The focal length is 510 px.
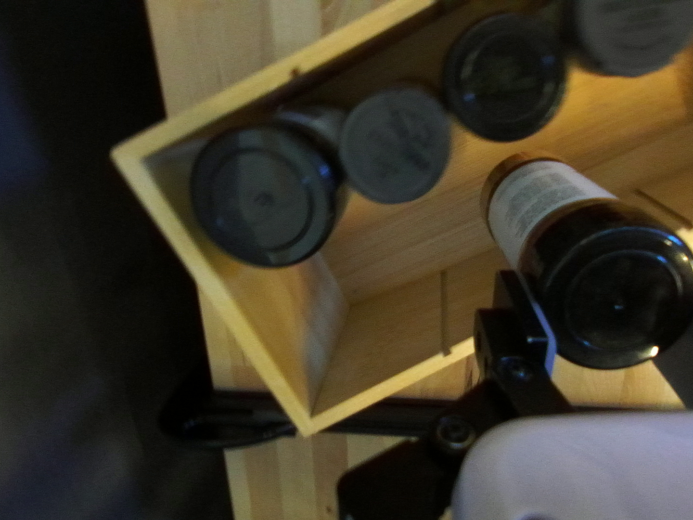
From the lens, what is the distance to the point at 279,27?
296 millimetres

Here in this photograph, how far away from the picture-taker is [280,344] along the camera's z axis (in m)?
0.235

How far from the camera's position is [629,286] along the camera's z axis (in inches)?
5.05

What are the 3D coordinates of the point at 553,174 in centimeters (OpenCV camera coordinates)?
(7.5, -3.1, 17.9)

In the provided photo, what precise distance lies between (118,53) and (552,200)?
487 mm

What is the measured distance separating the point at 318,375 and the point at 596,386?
21.0cm

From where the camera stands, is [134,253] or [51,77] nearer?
[51,77]

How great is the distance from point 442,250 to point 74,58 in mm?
366

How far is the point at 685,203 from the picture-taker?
23.5 centimetres

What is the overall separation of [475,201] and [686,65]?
0.131 metres

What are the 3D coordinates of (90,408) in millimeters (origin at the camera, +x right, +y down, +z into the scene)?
(-227, 133, 468)

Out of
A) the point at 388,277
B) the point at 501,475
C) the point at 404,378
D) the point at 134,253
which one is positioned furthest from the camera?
the point at 134,253

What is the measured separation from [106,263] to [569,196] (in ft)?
1.452

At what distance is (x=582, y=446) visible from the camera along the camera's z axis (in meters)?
0.072

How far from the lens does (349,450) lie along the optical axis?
395mm

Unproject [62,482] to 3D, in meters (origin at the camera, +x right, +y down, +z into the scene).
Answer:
(-0.234, 0.185, 0.437)

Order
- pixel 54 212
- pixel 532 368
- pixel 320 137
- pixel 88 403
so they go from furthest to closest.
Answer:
pixel 88 403, pixel 54 212, pixel 320 137, pixel 532 368

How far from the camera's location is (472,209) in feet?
0.994

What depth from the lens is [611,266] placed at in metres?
0.127

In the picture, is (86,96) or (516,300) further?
(86,96)

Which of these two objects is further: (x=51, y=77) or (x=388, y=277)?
(x=51, y=77)

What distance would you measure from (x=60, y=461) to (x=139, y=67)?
0.376m

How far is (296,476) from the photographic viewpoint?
413 mm
